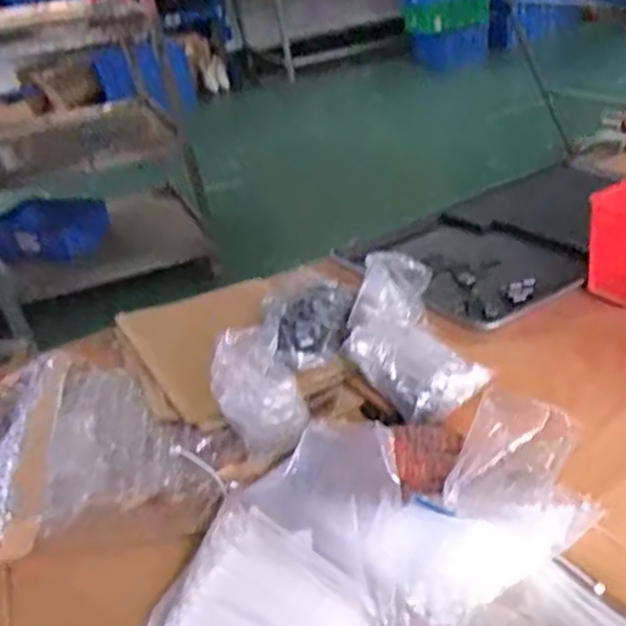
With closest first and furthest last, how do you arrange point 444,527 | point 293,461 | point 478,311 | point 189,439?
point 444,527 → point 293,461 → point 189,439 → point 478,311

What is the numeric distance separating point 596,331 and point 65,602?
0.705m

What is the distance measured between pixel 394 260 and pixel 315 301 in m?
0.125

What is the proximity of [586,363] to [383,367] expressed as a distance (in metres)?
0.261

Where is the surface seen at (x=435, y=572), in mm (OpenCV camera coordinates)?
(107, 231, 606)

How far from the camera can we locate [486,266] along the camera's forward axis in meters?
1.155

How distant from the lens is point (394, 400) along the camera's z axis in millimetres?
838

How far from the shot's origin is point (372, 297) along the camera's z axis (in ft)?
3.226

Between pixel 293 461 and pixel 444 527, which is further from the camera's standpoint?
pixel 293 461

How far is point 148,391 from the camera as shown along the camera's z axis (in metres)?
1.010

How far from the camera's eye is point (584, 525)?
2.071ft

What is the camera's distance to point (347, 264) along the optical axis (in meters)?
1.279

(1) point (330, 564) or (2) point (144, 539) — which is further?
(2) point (144, 539)

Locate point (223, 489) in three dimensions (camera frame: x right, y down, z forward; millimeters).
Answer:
(-95, 192, 777)

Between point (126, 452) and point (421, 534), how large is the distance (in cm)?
39.4

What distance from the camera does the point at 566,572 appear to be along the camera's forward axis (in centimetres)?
59.8

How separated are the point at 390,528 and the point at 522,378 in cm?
31.0

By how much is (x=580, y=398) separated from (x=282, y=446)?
1.165ft

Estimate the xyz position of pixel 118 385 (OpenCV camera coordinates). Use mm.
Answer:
(-257, 104, 1017)

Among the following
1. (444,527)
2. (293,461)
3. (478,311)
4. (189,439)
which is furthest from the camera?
(478,311)

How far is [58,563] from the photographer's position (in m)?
0.735

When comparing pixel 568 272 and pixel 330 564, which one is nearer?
pixel 330 564

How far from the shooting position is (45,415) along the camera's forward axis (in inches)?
27.71
